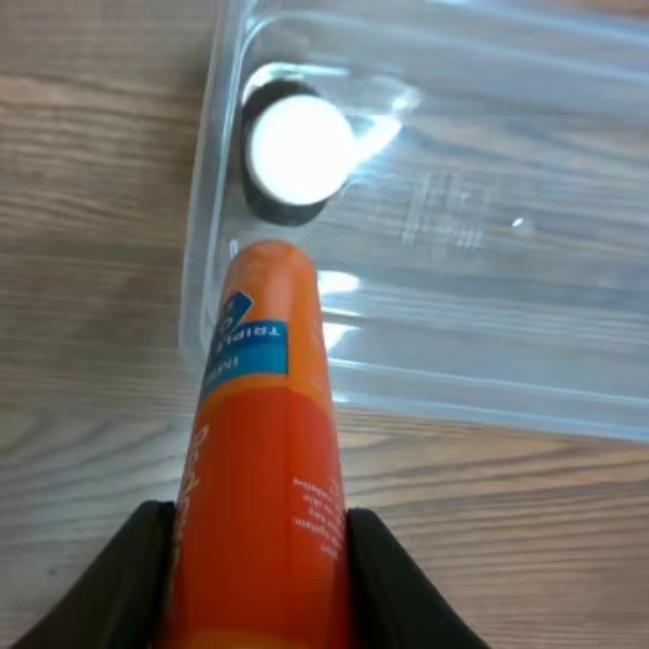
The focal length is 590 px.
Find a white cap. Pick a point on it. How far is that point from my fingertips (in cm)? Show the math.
Where the fingertips would meet: at (247, 532), depth: about 9.5 cm
White cap: at (298, 154), depth: about 16.1 cm
Forward = object depth - fingertip depth = 16.1 - 9.5 = 6.6 cm
Right of the fingertips: about 1.3 cm
Down from the fingertips: about -8.1 cm
Straight-line distance = sqrt(forward^2 + right^2 + down^2) = sqrt(6.6^2 + 1.3^2 + (-8.1)^2) = 10.5 cm
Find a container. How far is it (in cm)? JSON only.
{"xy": [559, 244], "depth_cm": 29.5}
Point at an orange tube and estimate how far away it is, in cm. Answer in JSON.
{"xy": [258, 583], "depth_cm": 6.9}
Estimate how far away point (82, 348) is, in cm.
29.0
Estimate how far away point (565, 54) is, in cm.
27.2
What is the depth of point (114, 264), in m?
0.280
